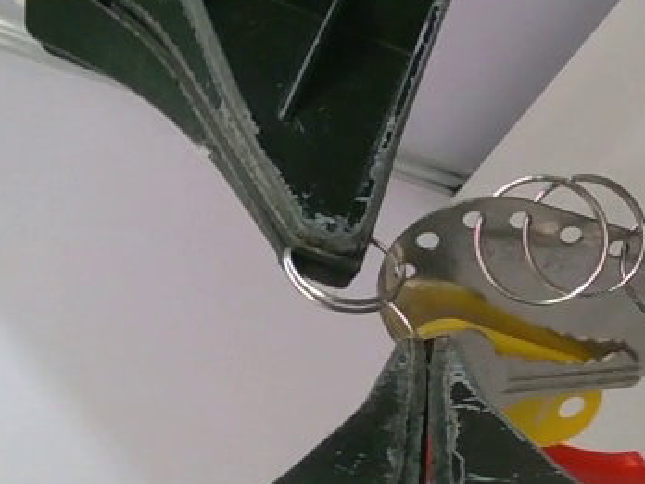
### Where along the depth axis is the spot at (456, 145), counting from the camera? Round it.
43 inches.

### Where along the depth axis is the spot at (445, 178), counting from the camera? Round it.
44 inches.

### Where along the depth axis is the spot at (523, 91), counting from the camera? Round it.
39 inches.

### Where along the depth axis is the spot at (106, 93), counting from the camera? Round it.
40 inches.

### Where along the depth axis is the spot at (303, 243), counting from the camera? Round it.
6 inches.

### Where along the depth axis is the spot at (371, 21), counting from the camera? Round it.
8 inches.

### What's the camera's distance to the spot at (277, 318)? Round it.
37 inches.

